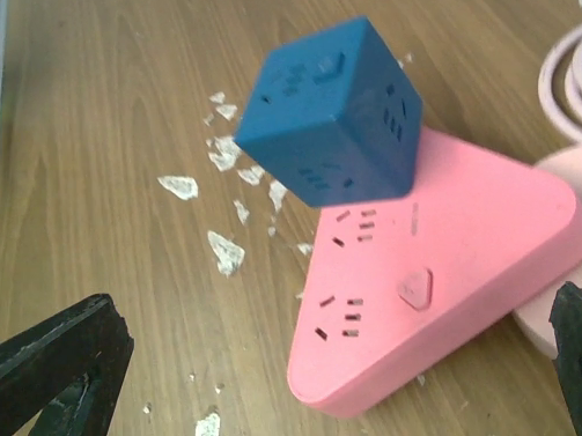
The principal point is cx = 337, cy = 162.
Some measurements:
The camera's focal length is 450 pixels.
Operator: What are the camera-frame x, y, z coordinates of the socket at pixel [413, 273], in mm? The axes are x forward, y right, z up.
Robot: [176, 30, -43]
